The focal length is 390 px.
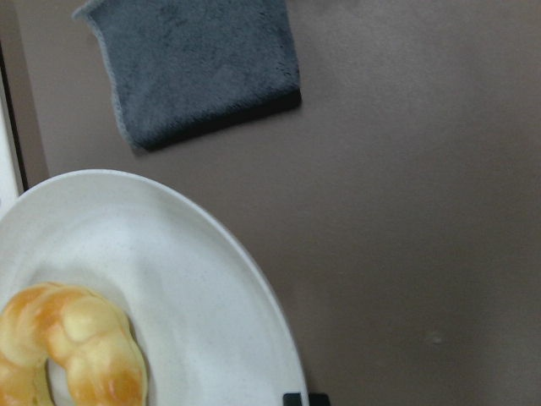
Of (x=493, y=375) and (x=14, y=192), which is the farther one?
(x=14, y=192)

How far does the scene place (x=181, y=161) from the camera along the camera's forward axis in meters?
0.26

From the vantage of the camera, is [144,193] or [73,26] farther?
[73,26]

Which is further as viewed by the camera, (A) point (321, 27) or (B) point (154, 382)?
(A) point (321, 27)

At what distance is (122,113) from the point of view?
10.38 inches

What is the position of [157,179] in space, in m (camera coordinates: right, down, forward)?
(-0.077, -0.015, 0.265)

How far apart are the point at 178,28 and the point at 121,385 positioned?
8.42 inches

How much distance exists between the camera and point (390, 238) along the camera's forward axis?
0.23m

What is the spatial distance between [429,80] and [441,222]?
3.23 inches

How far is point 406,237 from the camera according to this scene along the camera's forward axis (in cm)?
22.3

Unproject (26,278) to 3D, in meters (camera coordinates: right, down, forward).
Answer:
(-0.132, 0.041, 0.210)

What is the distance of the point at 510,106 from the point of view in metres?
0.21

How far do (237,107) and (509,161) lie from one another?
6.30 inches

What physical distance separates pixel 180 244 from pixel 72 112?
0.17 m

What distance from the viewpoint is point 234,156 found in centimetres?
25.2

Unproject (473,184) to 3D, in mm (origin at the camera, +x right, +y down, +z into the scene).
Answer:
(112, -9, 216)

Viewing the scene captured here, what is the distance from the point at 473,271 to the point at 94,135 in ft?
0.86

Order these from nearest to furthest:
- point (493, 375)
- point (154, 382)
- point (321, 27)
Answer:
point (154, 382) → point (493, 375) → point (321, 27)

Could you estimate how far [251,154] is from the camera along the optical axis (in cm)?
25.0

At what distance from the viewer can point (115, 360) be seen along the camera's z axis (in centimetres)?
17.4

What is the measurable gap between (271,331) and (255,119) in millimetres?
139

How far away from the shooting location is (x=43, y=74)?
0.969ft

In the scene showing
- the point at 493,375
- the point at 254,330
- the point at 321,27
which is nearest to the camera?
the point at 254,330
